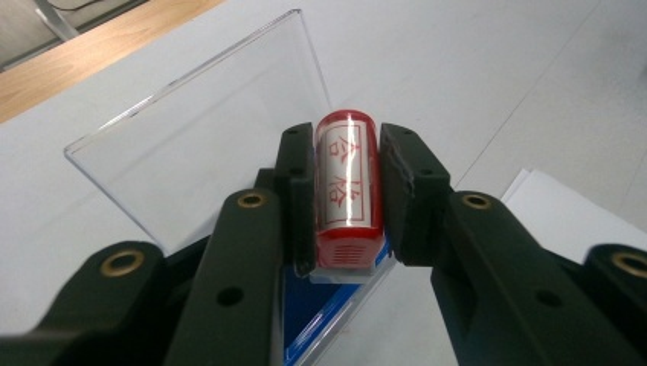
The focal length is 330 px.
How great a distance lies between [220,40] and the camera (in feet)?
1.044

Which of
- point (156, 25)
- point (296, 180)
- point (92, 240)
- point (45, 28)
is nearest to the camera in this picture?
point (296, 180)

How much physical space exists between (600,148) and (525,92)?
7.1 centimetres

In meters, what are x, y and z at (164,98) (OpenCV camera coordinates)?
(-0.077, -0.041, 0.160)

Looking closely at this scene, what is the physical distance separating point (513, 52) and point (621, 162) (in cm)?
13.1

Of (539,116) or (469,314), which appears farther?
(539,116)

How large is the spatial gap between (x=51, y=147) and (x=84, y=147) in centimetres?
15.4

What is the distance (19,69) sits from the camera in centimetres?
32.8

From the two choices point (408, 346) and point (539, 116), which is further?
point (539, 116)

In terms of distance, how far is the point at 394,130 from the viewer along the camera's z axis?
10.6 cm

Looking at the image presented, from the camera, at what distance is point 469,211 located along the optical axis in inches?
2.97

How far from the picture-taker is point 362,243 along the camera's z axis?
3.84 inches

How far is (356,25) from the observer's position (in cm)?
32.8

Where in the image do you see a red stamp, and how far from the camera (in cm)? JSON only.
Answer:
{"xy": [347, 195], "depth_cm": 9.8}

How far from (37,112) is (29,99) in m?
0.056

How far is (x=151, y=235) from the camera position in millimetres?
212

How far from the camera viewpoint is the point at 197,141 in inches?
8.18

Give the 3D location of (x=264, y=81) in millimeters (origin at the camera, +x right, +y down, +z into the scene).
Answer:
(-37, -64, 207)
